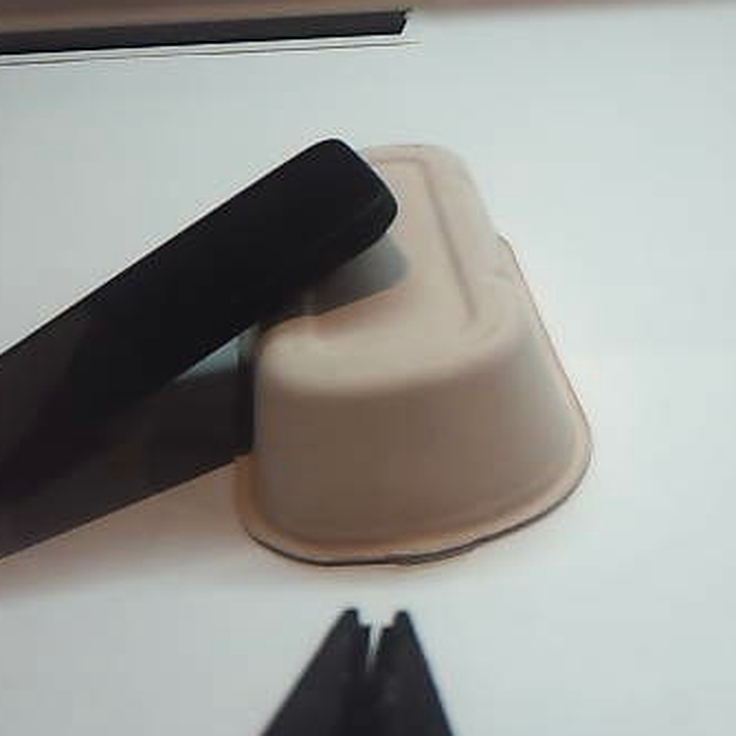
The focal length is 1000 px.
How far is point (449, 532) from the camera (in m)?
0.289
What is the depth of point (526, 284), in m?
0.402
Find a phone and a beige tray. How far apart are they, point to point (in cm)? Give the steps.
Phone: pixel (23, 420), depth ≈ 30.7 cm
Beige tray: pixel (422, 431), depth ≈ 28.1 cm
Gap across the image ≈ 12.3 cm
Depth gap = 30.7 - 28.1 = 2.6 cm
Total distance = sqrt(gap across the image^2 + depth gap^2) = sqrt(12.3^2 + 2.6^2) = 12.6 cm
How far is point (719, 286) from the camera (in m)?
0.388
